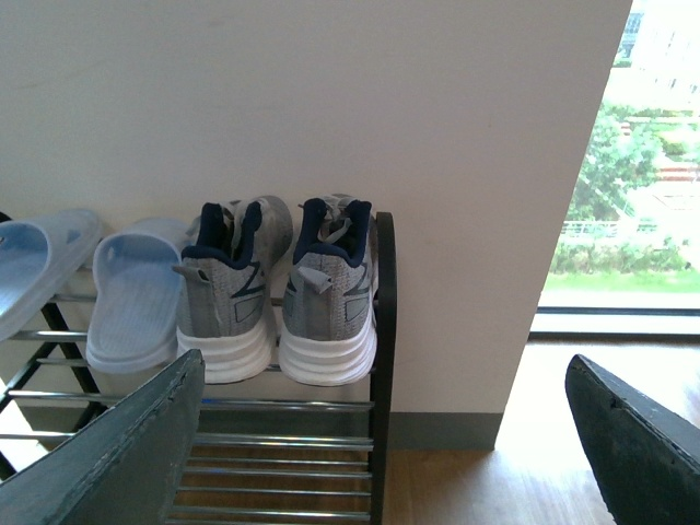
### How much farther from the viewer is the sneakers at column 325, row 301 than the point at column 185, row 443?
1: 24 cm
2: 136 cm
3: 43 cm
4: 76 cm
1

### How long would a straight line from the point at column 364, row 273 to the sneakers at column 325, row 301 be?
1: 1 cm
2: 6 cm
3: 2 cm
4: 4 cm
4

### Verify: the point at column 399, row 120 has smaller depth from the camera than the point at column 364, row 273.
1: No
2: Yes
1

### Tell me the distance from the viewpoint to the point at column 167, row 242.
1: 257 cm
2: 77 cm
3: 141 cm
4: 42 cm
4

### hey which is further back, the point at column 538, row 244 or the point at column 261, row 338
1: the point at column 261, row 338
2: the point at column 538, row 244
2

